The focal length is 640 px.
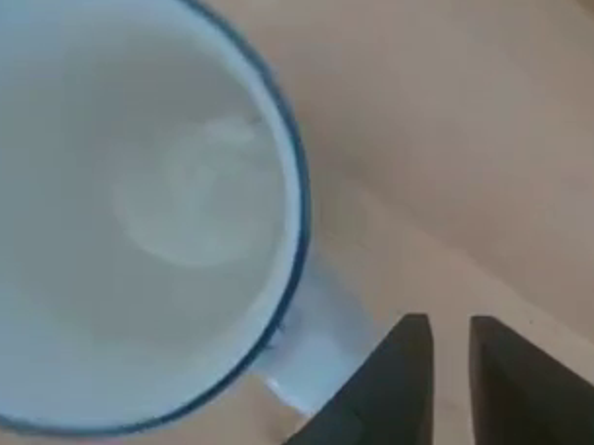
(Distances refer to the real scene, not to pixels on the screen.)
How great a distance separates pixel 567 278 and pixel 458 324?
0.139ft

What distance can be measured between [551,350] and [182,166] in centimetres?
14.2

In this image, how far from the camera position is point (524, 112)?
0.209 m

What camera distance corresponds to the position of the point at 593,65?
20.5cm

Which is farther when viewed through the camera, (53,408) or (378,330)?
(378,330)

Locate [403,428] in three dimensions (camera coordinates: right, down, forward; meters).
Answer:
(0.011, 0.021, 0.064)

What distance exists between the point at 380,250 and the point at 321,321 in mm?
32

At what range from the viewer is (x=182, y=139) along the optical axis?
20.7cm

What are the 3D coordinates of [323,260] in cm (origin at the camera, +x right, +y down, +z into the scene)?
(1.0, 1.3, 22.2)

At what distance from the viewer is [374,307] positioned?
0.728ft

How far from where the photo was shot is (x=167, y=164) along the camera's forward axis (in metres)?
0.210

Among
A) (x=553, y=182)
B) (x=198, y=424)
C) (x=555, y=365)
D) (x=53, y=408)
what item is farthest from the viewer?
(x=198, y=424)

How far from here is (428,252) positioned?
0.218 meters

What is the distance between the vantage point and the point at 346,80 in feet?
0.704

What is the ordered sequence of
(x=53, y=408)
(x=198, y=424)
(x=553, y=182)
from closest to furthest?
(x=53, y=408) → (x=553, y=182) → (x=198, y=424)

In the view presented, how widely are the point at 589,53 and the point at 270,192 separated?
0.117 metres

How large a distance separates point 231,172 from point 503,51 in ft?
0.325

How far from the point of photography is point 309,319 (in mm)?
221

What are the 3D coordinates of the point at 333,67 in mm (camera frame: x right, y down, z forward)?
(13, -52, 215)

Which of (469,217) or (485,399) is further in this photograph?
(469,217)

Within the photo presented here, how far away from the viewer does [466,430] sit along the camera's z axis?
222mm

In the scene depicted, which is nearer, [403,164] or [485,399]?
[485,399]

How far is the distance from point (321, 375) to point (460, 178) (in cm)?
8.3
